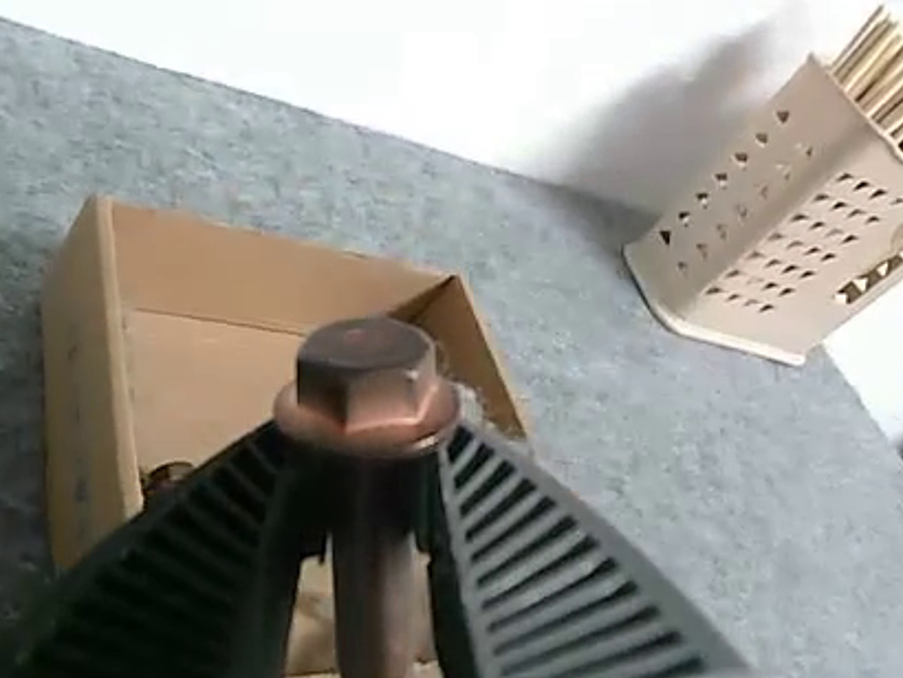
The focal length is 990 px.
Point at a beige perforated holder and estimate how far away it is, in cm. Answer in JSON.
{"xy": [831, 201], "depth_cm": 57.3}
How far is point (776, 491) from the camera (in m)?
0.56
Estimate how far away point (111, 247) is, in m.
0.30
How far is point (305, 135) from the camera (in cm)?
54.2
